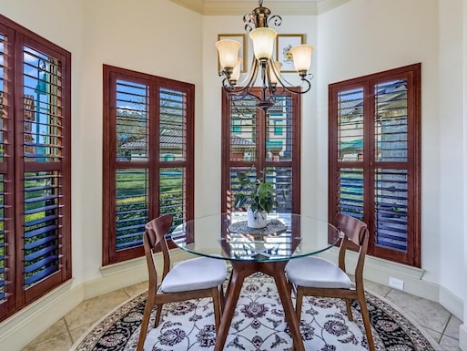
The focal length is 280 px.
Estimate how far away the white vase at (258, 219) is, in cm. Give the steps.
Opposite edges: (247, 218), (267, 218)
Actual size: about 16.8 cm
Apparent size = 267 - 247 = 20 px
Distance from the camera = focal length * actual size / apparent size = 280 * 16.8 / 20 = 235.2 cm
